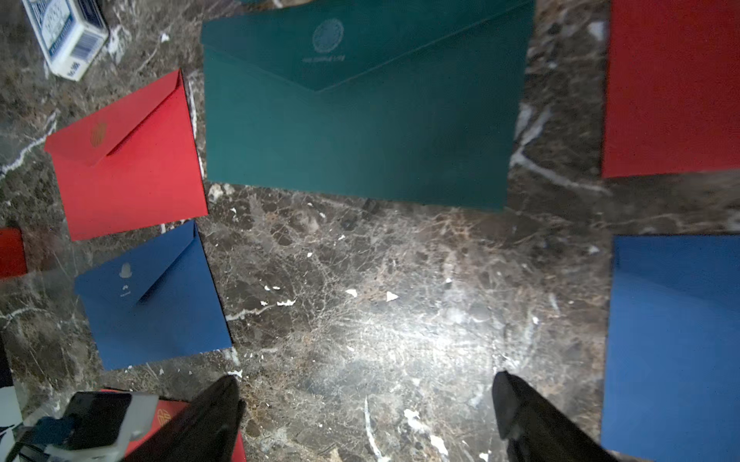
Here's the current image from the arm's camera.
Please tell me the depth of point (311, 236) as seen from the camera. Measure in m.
It's roughly 0.188 m from the lens.
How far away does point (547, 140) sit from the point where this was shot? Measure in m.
0.133 m, roughly.
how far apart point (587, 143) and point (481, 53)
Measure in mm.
Estimated: 68 mm.
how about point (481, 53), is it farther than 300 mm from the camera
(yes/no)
No.
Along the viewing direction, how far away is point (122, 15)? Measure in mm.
About 222 mm.
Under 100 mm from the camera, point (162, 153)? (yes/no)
No.
